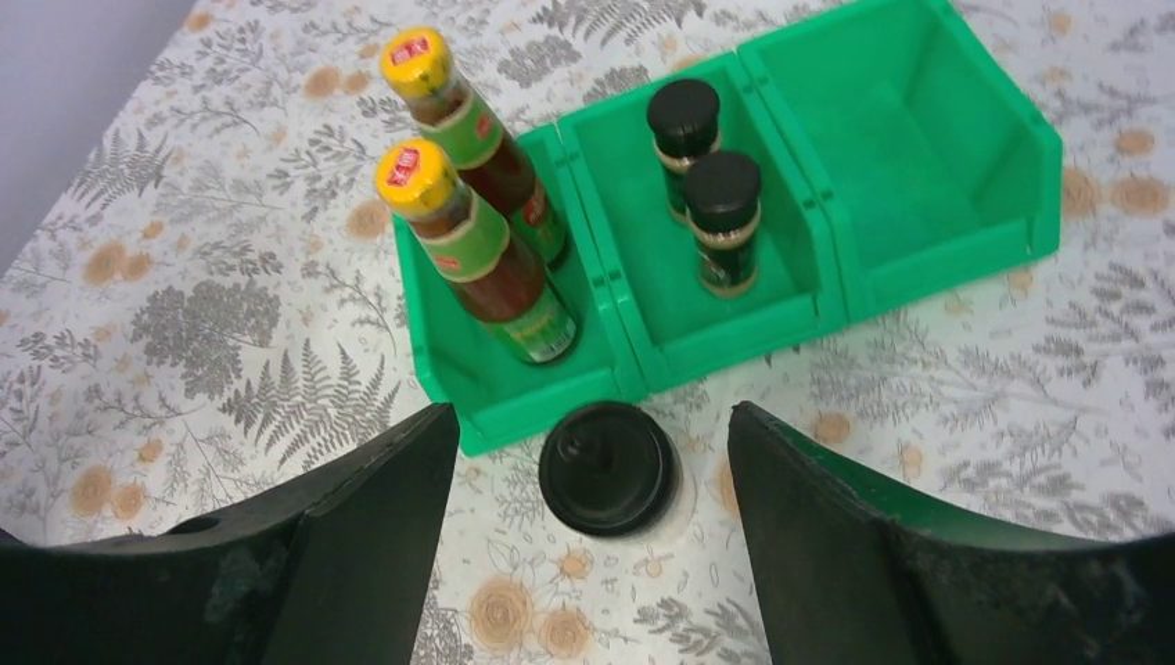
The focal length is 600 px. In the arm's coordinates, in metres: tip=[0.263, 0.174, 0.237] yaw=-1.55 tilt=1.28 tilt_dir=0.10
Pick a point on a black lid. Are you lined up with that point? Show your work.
Black lid: at (610, 457)
Where the gripper would land if lowered straight down: (663, 486)
Gap right in the picture ≈ -0.022 m
Gap up in the picture ≈ 0.012 m
Picture right, in the arm's axes = (cos(yaw), sin(yaw)) = (cos(-1.55), sin(-1.55)) = (0.021, -1.000)
Picture up, in the arm's axes = (-sin(yaw), cos(yaw)) = (1.000, 0.021)
Move = gap right * picture right + gap up * picture up = -0.022 * (0.021, -1.000) + 0.012 * (1.000, 0.021) = (0.012, 0.022) m
New position = tip + move = (0.263, 0.174) + (0.012, 0.022) = (0.275, 0.196) m
Length of the move = sqrt(0.012^2 + 0.022^2) = 0.025 m
Lined up (within 0.02 m)? 0.025 >= 0.02, so no
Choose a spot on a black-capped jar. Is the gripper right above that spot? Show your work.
Black-capped jar: at (723, 180)
Where the gripper would land if lowered straight down: (663, 486)
Gap right in the picture ≈ 0.038 m
Gap up in the picture ≈ 0.152 m
Picture right, in the arm's axes = (cos(yaw), sin(yaw)) = (cos(-1.55), sin(-1.55)) = (0.021, -1.000)
Picture up, in the arm's axes = (-sin(yaw), cos(yaw)) = (1.000, 0.021)
Move = gap right * picture right + gap up * picture up = 0.038 * (0.021, -1.000) + 0.152 * (1.000, 0.021) = (0.153, -0.035) m
New position = tip + move = (0.263, 0.174) + (0.153, -0.035) = (0.416, 0.139) m
Length of the move = sqrt(0.153^2 + (-0.035)^2) = 0.157 m
Lined up (within 0.02 m)? 0.157 >= 0.02, so no
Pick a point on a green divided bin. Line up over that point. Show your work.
Green divided bin: at (923, 144)
Where the gripper would land if lowered straight down: (663, 486)
Gap right in the picture ≈ 0.171 m
Gap up in the picture ≈ 0.234 m
Picture right, in the arm's axes = (cos(yaw), sin(yaw)) = (cos(-1.55), sin(-1.55)) = (0.021, -1.000)
Picture up, in the arm's axes = (-sin(yaw), cos(yaw)) = (1.000, 0.021)
Move = gap right * picture right + gap up * picture up = 0.171 * (0.021, -1.000) + 0.234 * (1.000, 0.021) = (0.238, -0.166) m
New position = tip + move = (0.263, 0.174) + (0.238, -0.166) = (0.501, 0.008) m
Length of the move = sqrt(0.238^2 + (-0.166)^2) = 0.290 m
Lined up to begin with (within 0.02 m)? 0.290 >= 0.02, so no
